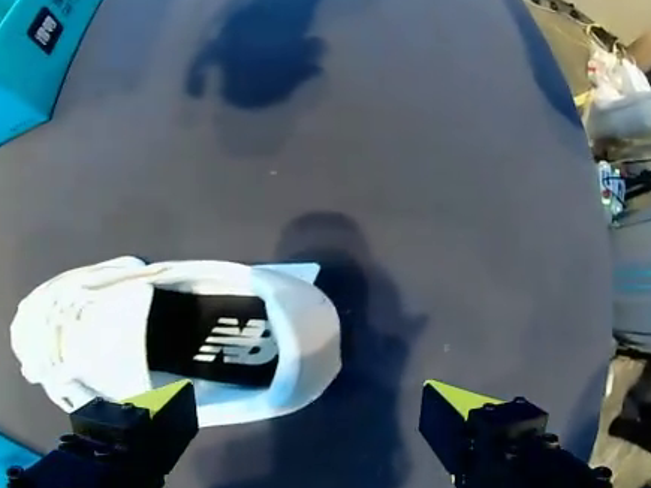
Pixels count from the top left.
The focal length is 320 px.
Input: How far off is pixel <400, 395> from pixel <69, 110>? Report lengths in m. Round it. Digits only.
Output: 0.45
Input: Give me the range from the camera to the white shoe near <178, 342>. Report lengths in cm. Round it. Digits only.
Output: 18
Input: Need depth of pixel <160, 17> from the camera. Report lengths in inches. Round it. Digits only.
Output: 11
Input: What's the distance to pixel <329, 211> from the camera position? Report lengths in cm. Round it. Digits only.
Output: 24
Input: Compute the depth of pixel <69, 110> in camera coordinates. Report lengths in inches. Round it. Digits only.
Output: 10
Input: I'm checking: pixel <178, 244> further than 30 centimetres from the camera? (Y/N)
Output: N.
